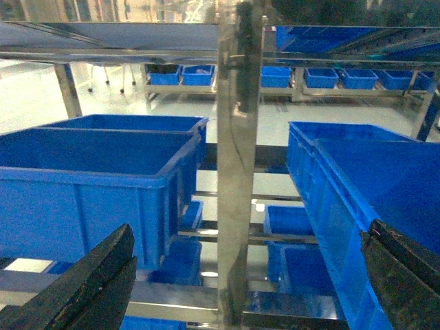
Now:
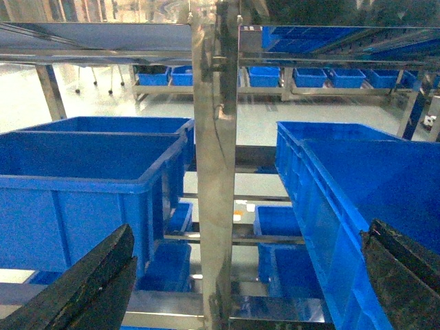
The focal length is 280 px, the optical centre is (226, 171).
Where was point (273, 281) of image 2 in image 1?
[283, 280]
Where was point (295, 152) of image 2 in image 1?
[307, 152]
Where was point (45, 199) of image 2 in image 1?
[67, 192]
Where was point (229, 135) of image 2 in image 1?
[250, 131]
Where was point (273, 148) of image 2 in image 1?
[285, 148]
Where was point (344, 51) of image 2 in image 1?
[360, 51]
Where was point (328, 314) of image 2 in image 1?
[341, 311]
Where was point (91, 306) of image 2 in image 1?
on the gripper
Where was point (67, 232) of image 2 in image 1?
[86, 225]
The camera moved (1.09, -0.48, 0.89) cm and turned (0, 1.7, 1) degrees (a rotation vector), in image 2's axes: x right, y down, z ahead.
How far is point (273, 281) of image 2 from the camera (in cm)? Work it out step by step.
Same point in image 1: (283, 280)
Lens distortion: small
Without the rotation = (283, 280) rotated by (0, -1.7, -1) degrees = (276, 278)
Disparity in x = 276 − 273 = 3 px, too small to triangulate
Depth by eye ≈ 87.0 cm
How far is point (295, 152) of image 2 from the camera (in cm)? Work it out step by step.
Same point in image 1: (307, 152)
Lens distortion: small
Without the rotation = (307, 152) rotated by (0, -1.7, -1) degrees = (298, 151)
Disparity in x = 298 − 295 = 3 px, too small to triangulate
Depth by eye ≈ 70.7 cm
